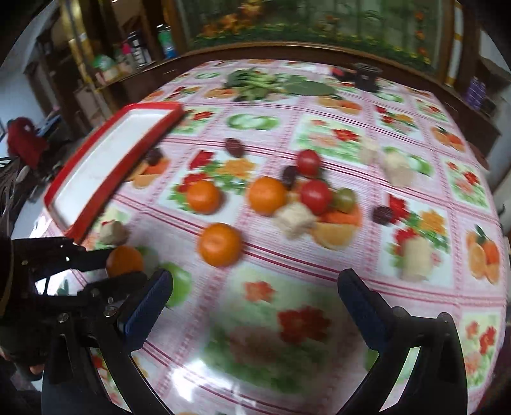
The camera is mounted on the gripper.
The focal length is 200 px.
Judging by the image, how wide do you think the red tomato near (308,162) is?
Roughly 0.025m
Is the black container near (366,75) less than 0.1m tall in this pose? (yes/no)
Yes
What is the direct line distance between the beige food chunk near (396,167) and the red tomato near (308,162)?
Roughly 0.102m
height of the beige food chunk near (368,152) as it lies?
Roughly 0.027m
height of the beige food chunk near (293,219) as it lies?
Roughly 0.028m
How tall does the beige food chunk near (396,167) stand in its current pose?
Roughly 0.031m
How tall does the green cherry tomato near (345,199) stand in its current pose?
Roughly 0.020m
